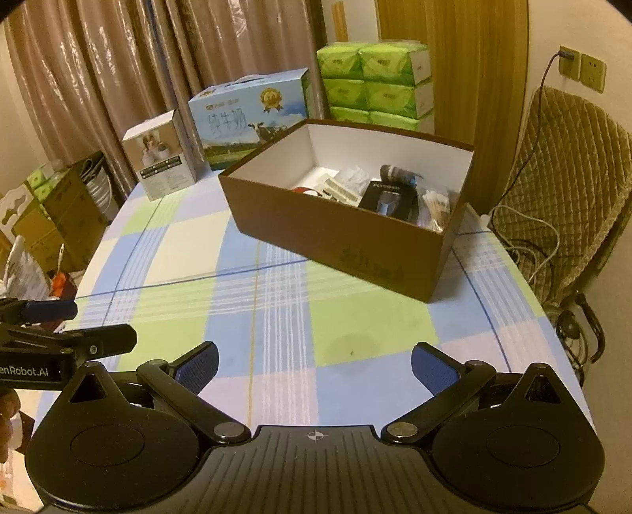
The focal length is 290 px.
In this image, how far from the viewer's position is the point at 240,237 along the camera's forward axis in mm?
509

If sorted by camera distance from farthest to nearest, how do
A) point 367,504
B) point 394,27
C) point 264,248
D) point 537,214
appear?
point 537,214 → point 394,27 → point 264,248 → point 367,504

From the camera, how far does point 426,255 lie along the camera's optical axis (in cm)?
30.4

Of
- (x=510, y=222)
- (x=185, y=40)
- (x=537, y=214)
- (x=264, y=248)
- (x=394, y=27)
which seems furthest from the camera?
(x=185, y=40)

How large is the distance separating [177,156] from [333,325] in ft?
1.80

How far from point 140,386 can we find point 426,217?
417 millimetres

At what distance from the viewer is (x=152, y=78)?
1122 millimetres

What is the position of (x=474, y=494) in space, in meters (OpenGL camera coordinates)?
(0.028, -0.038, -0.035)

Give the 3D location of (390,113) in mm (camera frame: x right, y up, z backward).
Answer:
(175, 373, -599)

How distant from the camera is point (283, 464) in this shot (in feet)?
0.15

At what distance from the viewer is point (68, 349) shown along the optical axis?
11.6 cm

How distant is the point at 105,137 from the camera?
1.22 metres

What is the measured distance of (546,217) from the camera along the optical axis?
0.66 m

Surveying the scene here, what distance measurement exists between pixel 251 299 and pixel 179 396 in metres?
0.35

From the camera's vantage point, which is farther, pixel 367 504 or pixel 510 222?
pixel 510 222

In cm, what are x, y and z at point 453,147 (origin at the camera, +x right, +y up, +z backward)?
(22.8, 21.0, -42.0)

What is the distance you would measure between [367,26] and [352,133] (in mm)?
429

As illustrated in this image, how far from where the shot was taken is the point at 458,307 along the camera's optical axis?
1.146 ft

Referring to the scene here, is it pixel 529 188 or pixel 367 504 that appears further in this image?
pixel 529 188

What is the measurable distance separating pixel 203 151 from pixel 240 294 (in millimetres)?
455

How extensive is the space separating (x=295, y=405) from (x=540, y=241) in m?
0.86

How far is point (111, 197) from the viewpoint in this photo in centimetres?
137.0

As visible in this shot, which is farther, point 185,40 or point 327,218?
point 185,40
